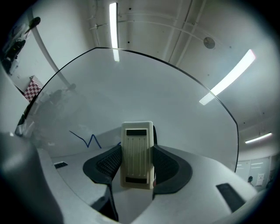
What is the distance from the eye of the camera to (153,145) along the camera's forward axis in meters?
0.091

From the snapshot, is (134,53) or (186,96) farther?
(134,53)

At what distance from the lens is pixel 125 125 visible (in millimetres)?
100

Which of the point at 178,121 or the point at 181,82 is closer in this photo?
the point at 178,121

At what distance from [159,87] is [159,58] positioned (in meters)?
2.192

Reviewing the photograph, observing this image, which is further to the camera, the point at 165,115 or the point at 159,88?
the point at 159,88

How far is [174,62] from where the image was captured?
4.913 feet

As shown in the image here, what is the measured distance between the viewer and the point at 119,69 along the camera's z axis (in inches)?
8.98

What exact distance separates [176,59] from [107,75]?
2.094 meters

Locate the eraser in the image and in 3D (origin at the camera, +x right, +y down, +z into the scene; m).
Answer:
(138, 154), at (-0.002, 0.066, 0.090)

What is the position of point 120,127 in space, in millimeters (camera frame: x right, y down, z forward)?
(-42, 35, 139)

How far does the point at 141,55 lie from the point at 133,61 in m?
0.097

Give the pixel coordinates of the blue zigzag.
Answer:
(89, 143)

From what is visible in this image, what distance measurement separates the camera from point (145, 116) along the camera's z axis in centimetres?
15.3

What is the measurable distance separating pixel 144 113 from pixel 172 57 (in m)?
2.086

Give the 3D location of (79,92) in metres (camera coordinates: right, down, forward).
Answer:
(-0.197, -0.062, 0.169)

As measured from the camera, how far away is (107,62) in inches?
9.98

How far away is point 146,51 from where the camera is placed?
1.635 metres

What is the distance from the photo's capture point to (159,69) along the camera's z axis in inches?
9.98
